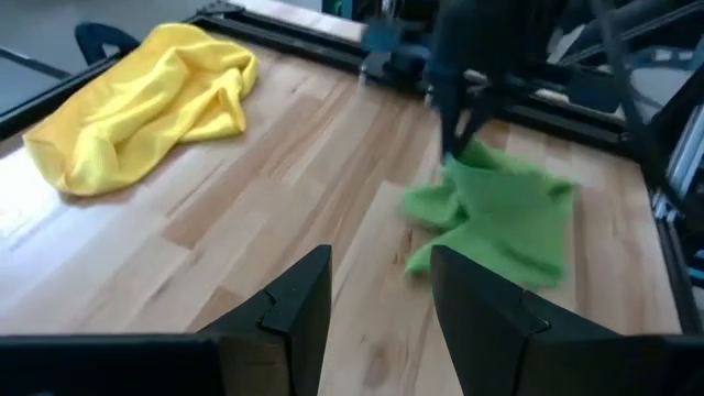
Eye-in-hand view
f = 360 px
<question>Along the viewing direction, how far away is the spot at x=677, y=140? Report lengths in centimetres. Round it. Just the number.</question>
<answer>45</answer>
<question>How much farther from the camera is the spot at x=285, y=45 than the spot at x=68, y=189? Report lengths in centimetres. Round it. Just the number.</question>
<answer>25</answer>
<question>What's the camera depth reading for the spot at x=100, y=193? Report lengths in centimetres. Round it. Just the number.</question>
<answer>37</answer>
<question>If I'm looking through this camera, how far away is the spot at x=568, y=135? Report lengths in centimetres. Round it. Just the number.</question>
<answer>53</answer>
